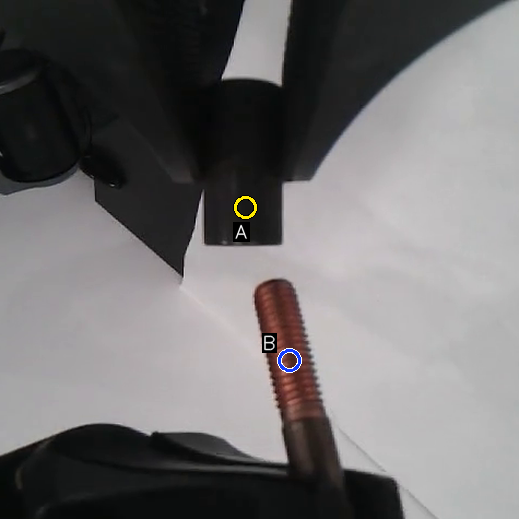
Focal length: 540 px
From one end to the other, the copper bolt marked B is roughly 1.7 in.
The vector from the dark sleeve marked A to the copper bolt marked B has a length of 1.4 in.
